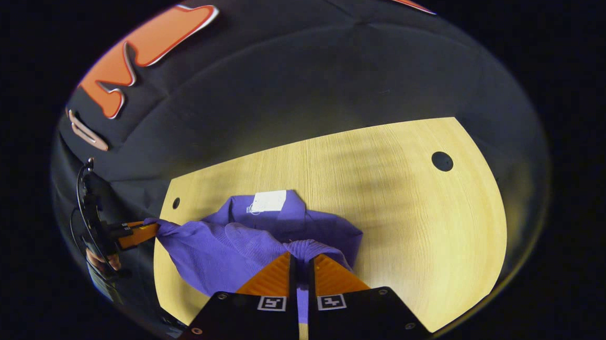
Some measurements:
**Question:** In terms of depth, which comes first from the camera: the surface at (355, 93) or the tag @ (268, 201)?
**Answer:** the surface at (355, 93)

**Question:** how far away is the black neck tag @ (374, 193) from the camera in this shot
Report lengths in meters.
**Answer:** not in frame

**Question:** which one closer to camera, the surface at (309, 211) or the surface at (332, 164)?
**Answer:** the surface at (309, 211)

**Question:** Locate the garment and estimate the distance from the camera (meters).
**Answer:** (232, 243), 0.162 meters

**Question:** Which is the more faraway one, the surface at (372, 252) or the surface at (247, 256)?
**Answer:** the surface at (372, 252)

